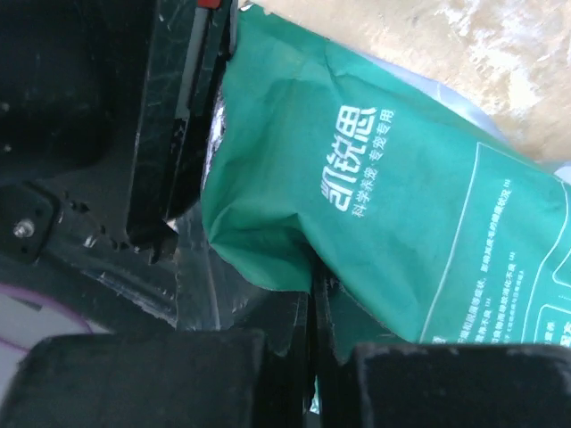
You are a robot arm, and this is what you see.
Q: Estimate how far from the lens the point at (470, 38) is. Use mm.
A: About 237 millimeters from the camera.
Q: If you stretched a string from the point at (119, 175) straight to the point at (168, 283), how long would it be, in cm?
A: It comes to 25.5 centimeters.
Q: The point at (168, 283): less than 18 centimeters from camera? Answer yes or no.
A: No
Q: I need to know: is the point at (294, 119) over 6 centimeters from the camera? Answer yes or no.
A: Yes
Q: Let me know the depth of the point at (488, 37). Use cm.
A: 23.6 centimeters or so.
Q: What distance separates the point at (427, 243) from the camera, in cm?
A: Maybe 13.1 centimeters.
